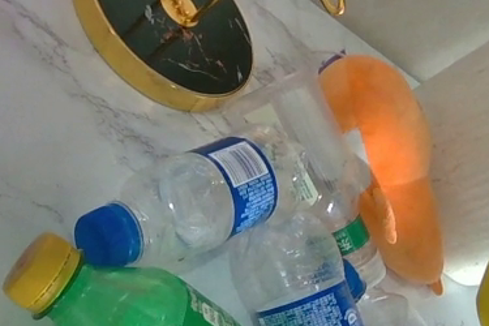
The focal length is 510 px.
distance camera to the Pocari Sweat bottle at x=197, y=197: 10.2 inches
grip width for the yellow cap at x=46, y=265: 0.8 inches
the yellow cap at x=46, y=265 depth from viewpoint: 7.8 inches
